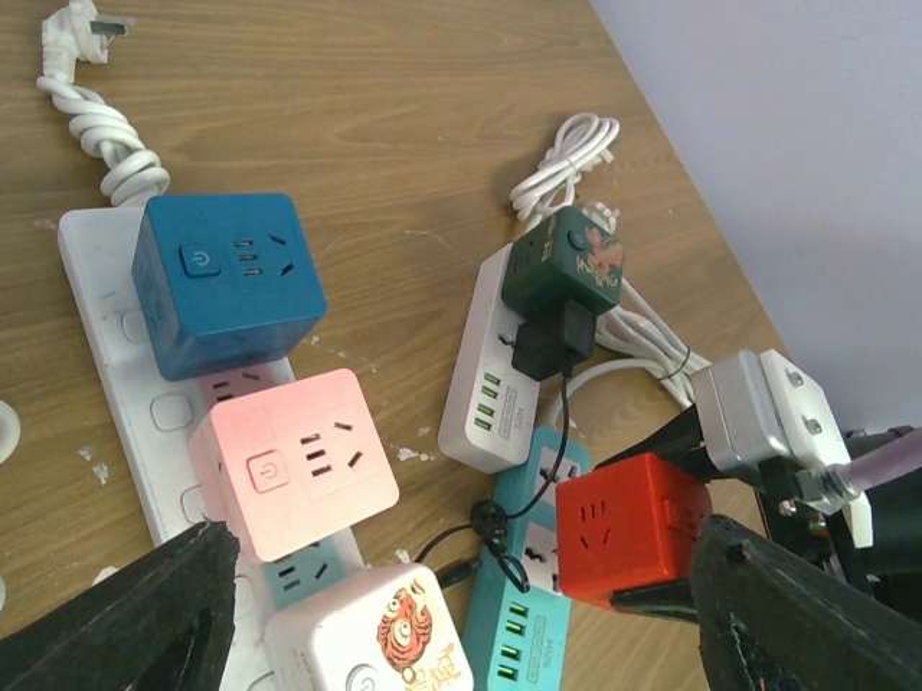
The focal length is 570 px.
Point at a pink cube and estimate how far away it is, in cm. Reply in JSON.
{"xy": [290, 459], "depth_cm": 20.6}
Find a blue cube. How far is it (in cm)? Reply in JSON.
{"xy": [228, 288], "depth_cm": 21.8}
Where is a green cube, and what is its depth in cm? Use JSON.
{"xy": [568, 259], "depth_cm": 34.0}
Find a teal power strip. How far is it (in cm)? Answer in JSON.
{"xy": [513, 639], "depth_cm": 29.9}
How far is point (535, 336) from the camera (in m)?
0.359
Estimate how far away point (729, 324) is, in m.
0.607
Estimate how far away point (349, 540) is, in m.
0.270
